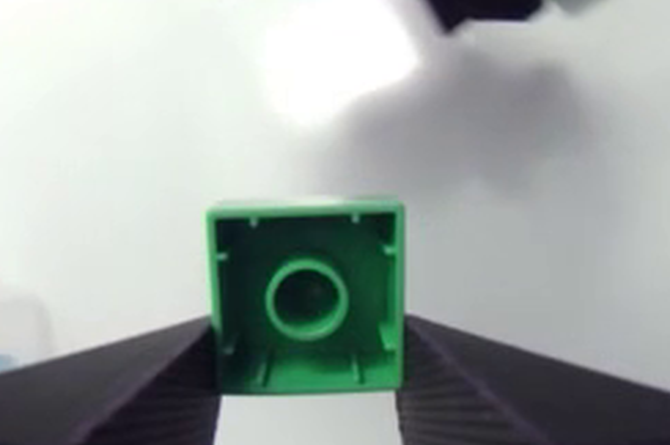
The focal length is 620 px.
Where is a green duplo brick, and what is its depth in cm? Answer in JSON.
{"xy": [308, 292], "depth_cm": 11.2}
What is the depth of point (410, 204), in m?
0.270
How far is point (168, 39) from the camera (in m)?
0.346
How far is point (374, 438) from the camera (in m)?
0.244
